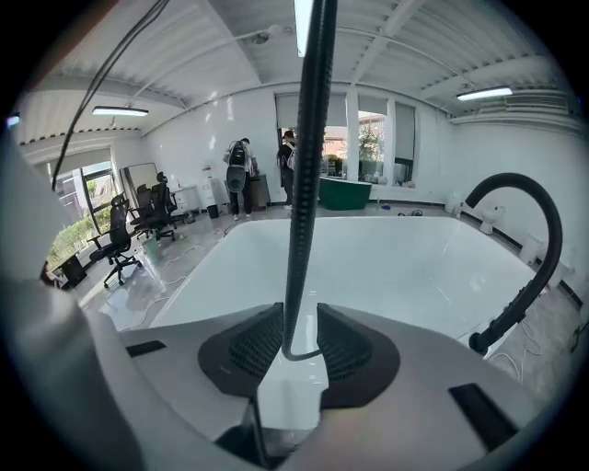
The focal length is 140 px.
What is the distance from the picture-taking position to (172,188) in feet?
9.80

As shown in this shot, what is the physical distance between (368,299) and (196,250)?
2.04 m

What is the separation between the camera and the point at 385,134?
2518mm

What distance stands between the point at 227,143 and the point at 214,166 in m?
0.64

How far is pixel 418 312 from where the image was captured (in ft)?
1.98

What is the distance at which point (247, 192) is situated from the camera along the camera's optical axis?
8.401ft

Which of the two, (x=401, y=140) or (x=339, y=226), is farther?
(x=401, y=140)

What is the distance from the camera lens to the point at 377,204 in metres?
2.97

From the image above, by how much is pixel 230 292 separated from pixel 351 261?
1.951ft

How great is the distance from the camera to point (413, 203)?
304.1 cm

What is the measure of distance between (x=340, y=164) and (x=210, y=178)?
3030mm

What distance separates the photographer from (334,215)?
2.48 meters

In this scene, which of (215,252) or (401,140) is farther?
(401,140)

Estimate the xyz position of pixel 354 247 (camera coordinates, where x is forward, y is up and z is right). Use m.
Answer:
(0.703, -0.051, 0.298)

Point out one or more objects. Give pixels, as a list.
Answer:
- black hose (308, 183)

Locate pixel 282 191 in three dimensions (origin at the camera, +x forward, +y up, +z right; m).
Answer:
(3.095, 1.073, -0.353)

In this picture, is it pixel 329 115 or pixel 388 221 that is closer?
pixel 388 221

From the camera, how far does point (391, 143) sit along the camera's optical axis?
246.6 centimetres
